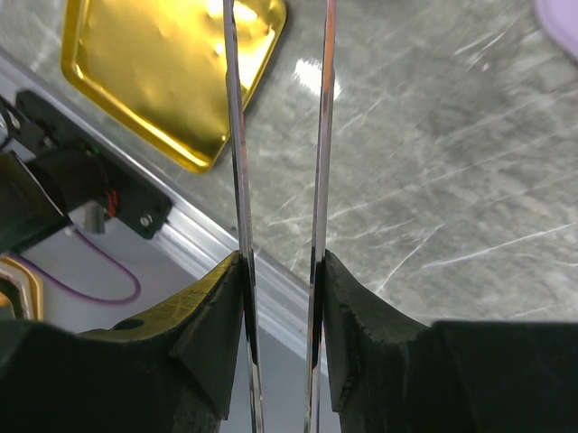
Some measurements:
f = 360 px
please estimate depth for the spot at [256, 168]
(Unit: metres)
0.336 m.
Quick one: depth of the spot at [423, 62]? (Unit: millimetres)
250 mm.
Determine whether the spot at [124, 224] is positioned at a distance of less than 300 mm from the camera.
No.
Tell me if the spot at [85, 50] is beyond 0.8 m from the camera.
No.
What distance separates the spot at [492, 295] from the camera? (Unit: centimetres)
32.2 cm.
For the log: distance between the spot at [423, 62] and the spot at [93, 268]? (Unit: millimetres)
481 mm.
